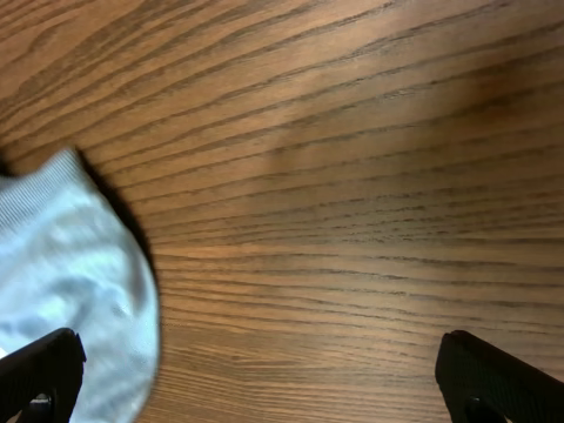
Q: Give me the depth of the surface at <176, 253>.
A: 20.5 centimeters
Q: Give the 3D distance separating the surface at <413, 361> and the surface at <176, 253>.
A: 13.0 centimeters
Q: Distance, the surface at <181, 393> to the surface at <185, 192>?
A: 15.2 centimeters
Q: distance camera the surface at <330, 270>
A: 17.8 centimeters
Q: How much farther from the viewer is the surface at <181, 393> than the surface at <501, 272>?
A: 10.3 centimeters
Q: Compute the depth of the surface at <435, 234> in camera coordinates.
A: 15.5 centimeters
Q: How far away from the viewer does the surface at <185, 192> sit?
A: 18.7 centimeters
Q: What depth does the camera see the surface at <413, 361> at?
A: 18.4 centimeters
